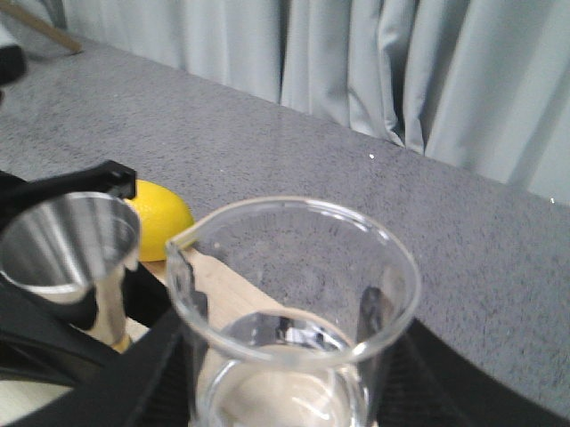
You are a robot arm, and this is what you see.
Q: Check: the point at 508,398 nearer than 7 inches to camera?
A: Yes
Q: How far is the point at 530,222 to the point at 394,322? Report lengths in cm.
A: 45.4 centimetres
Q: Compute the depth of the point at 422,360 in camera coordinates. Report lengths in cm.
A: 8.0 centimetres
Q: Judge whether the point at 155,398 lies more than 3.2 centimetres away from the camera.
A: Yes
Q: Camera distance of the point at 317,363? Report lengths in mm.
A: 71 millimetres
